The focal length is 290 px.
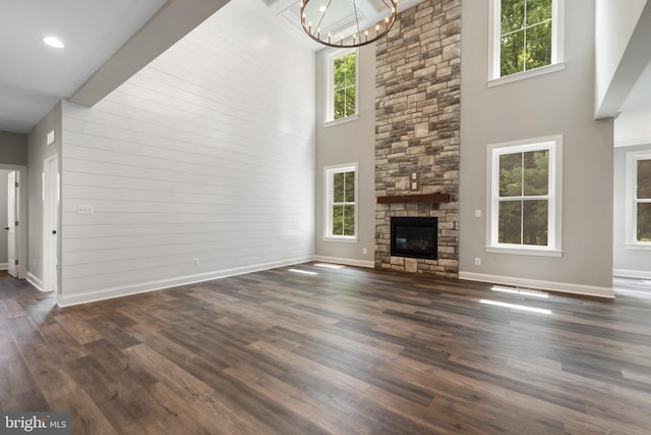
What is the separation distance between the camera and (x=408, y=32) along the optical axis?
5898 millimetres

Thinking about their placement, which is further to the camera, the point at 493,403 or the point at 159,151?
the point at 159,151

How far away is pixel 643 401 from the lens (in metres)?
1.79

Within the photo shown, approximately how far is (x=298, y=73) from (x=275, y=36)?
0.90 m

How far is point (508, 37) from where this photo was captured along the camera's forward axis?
16.4 feet

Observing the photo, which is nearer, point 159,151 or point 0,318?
point 0,318

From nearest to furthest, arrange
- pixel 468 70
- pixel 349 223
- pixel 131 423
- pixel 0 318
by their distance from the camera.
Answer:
1. pixel 131 423
2. pixel 0 318
3. pixel 468 70
4. pixel 349 223

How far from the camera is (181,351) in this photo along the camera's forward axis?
241 centimetres

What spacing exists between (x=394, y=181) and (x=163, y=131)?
14.0 feet

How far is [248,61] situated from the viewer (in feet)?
18.6

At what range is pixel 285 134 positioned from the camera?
6.50 metres

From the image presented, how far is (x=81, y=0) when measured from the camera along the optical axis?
2.04m

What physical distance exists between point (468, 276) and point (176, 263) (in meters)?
4.94

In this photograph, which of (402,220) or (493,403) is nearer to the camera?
(493,403)

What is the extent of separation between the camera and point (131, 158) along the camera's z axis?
4.10 m

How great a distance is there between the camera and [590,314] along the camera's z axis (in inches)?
132

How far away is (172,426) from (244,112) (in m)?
5.17

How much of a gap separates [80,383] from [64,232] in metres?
2.41

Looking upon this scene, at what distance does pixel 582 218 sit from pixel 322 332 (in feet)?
13.8

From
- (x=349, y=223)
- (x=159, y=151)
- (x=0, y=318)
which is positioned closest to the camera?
(x=0, y=318)

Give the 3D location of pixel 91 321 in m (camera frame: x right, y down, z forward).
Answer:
(-2.49, 1.10, 3.09)

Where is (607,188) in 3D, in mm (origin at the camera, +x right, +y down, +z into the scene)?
(3980, -402, 4102)

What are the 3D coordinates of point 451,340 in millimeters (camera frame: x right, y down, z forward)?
(1135, 1112, 2629)
